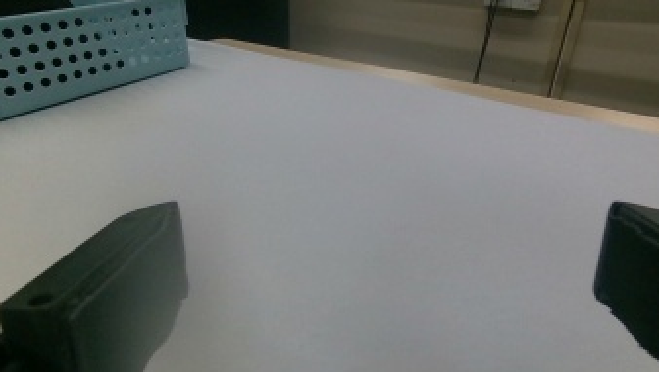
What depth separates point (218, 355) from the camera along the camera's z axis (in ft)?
0.58

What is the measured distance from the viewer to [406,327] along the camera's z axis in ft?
0.62

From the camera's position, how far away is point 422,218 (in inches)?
10.10

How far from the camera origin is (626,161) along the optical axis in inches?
12.40

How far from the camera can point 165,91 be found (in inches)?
17.90

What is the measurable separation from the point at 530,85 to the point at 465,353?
4.803 feet

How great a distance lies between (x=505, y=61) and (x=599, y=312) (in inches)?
55.78

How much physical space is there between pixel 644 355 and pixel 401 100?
0.31m

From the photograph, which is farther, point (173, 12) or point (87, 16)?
point (173, 12)

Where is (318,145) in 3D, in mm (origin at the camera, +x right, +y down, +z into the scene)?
(-8, -32, 342)

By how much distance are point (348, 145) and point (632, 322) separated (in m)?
0.27

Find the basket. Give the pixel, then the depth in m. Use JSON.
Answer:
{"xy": [55, 42], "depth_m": 0.398}

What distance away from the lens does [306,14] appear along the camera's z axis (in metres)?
1.74

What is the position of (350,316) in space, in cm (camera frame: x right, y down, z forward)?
(1.0, 6.0, 19.4)

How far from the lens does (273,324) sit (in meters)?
0.19

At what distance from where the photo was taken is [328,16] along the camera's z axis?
169.0cm

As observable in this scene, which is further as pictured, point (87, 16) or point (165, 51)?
point (165, 51)

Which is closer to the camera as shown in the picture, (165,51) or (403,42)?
(165,51)
